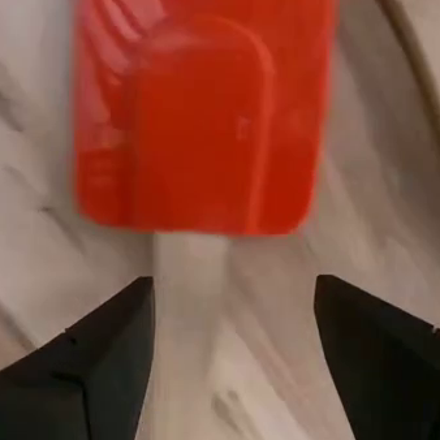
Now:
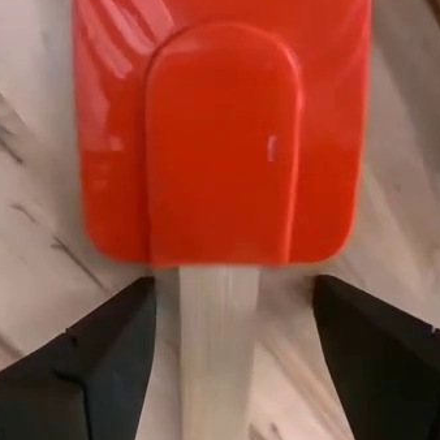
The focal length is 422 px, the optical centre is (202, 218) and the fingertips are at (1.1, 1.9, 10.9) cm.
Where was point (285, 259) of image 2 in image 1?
[250, 231]
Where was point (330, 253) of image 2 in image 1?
[289, 228]
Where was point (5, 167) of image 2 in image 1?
[3, 132]
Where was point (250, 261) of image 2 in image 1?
[217, 229]
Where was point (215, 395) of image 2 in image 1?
[182, 358]
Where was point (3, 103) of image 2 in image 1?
[6, 74]
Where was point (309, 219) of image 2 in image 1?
[272, 196]
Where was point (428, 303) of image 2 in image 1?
[379, 284]
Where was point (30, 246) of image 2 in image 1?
[20, 208]
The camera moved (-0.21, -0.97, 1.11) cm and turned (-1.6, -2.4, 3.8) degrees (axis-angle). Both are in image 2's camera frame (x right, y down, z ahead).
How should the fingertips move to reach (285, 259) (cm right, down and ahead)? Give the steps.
In image 1: (250, 231)
Lens distortion: small
Corrected for the turn = (250, 231) rotated by (1.6, 2.4, -3.8) degrees = (268, 215)
Disparity in y = 215 - 259 = -44 px
Pixels from centre = 215 - 218 = -3 px
Depth = (focal length * move down - pixels from centre * move ahead) / disparity = (422 * (-0.97) - (-3) * 1.11) / (-44) = (-409.34 - (-3.33)) / (-44) = -406.01 / (-44) = 9.2 cm
Right of the camera = (x - centre x) * depth / focal length = (285 - 202) * 9.2 / 422 = 1.8 cm
Down from the camera = (y - centre y) * depth / focal length = (259 - 218) * 9.2 / 422 = 0.9 cm
From the fingertips = (right, down, depth) - fingertips = (1.8, 0.9, 9.2) - (1.1, 1.9, 10.9) = (0.7, -1.0, -1.7) cm
Between the fingers? maybe
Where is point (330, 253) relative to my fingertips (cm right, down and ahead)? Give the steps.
In image 1: (289, 228)
Lens distortion: small
Corrected for the turn = (289, 228) rotated by (1.6, 2.4, -3.8) degrees = (308, 210)
Disparity in y = 210 - 253 = -43 px
Pixels from centre = 210 - 218 = -8 px
Depth = (focal length * move down - pixels from centre * move ahead) / disparity = (422 * (-0.97) - (-8) * 1.11) / (-43) = (-409.34 - (-8.88)) / (-43) = -400.46 / (-43) = 9.3 cm
Right of the camera = (x - centre x) * depth / focal length = (330 - 202) * 9.3 / 422 = 2.8 cm
Down from the camera = (y - centre y) * depth / focal length = (253 - 218) * 9.3 / 422 = 0.8 cm
From the fingertips = (right, down, depth) - fingertips = (2.8, 0.8, 9.3) - (1.1, 1.9, 10.9) = (1.7, -1.1, -1.6) cm
Between the fingers? maybe
